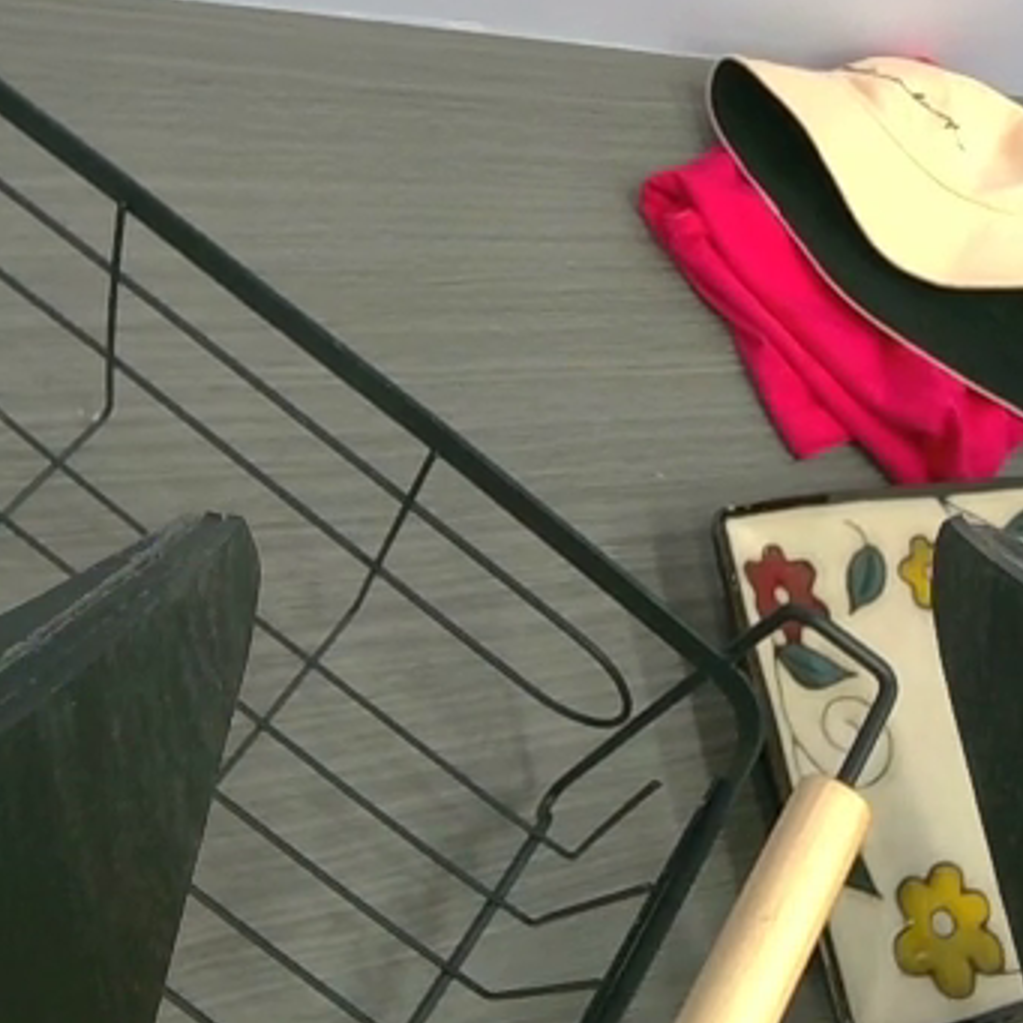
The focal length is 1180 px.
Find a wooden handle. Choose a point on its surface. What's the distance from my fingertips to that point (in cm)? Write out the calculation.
Where the fingertips would meet: at (591, 543), depth ≈ 14.9 cm
Wooden handle: at (739, 1000), depth ≈ 23.4 cm
Forward = object depth - fingertip depth = 23.4 - 14.9 = 8.5 cm
Right of the fingertips ≈ 2.8 cm
Down from the fingertips ≈ 10.2 cm
Straight-line distance = sqrt(forward^2 + right^2 + down^2) = sqrt(8.5^2 + 2.8^2 + 10.2^2) = 13.6 cm
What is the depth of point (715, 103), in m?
0.65
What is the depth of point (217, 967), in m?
0.38
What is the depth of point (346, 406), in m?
0.50
